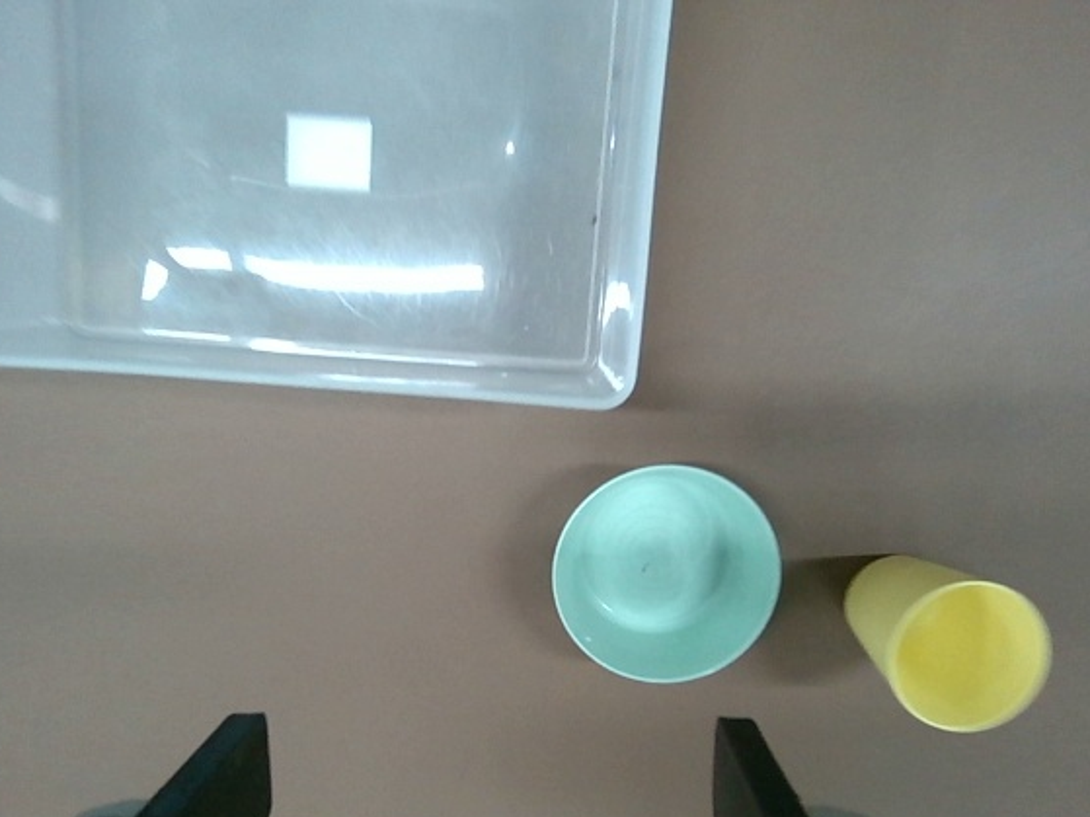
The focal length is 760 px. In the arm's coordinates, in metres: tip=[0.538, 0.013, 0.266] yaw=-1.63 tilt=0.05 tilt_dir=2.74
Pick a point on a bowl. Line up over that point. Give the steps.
Bowl: at (667, 570)
Where the gripper would land: (528, 519)
Gap right in the image ≈ 0.080 m
Gap up in the image ≈ -0.031 m
Image right, in the arm's axes = (cos(yaw), sin(yaw)) = (cos(-1.63), sin(-1.63)) = (-0.059, -0.998)
Image up, in the arm's axes = (-sin(yaw), cos(yaw)) = (0.998, -0.059)
Move = gap right × image right + gap up × image up = 0.080 × (-0.059, -0.998) + (-0.031) × (0.998, -0.059) = (-0.036, -0.078) m
Target = tip + move = (0.538, 0.013) + (-0.036, -0.078) = (0.502, -0.065) m
Length of the move = √((-0.036)² + (-0.078)²) = 0.086 m
Already lined up (within 0.02 m)? 0.086 ≥ 0.02, so no
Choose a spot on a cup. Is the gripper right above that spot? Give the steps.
Cup: at (950, 638)
Where the gripper would land: (528, 519)
Gap right in the image ≈ 0.231 m
Gap up in the image ≈ -0.065 m
Image right, in the arm's axes = (cos(yaw), sin(yaw)) = (cos(-1.63), sin(-1.63)) = (-0.059, -0.998)
Image up, in the arm's axes = (-sin(yaw), cos(yaw)) = (0.998, -0.059)
Move = gap right × image right + gap up × image up = 0.231 × (-0.059, -0.998) + (-0.065) × (0.998, -0.059) = (-0.078, -0.227) m
Target = tip + move = (0.538, 0.013) + (-0.078, -0.227) = (0.460, -0.214) m
Length of the move = √((-0.078)² + (-0.227)²) = 0.240 m
Lined up (within 0.02 m)? 0.240 ≥ 0.02, so no
